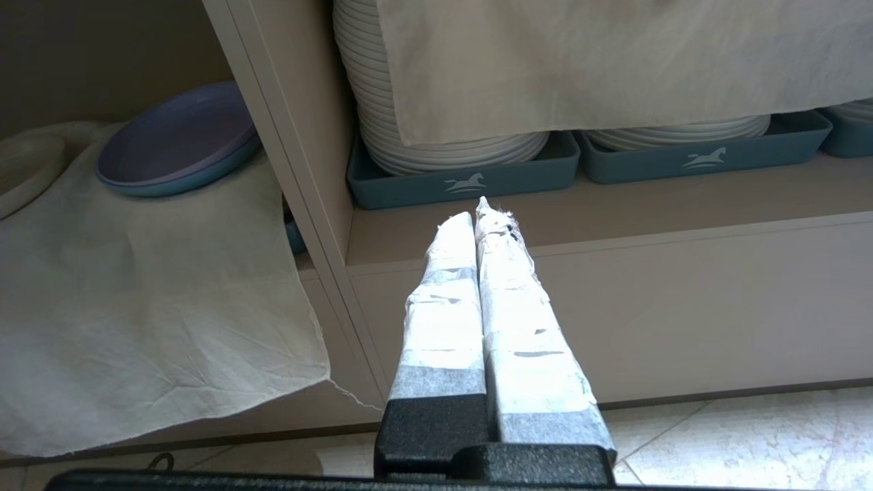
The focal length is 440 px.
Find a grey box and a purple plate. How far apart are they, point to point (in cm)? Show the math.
Grey box: pixel (798, 130), depth ≈ 47.2 cm
Purple plate: pixel (189, 131), depth ≈ 53.0 cm
Difference in the image plane ≈ 69.5 cm
Depth difference = 53.0 - 47.2 = 5.8 cm
Total distance = sqrt(difference in the image plane^2 + depth difference^2) = sqrt(69.5^2 + 5.8^2) = 69.7 cm
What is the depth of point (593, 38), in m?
0.379
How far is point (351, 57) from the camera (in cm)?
44.4
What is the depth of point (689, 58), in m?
0.397
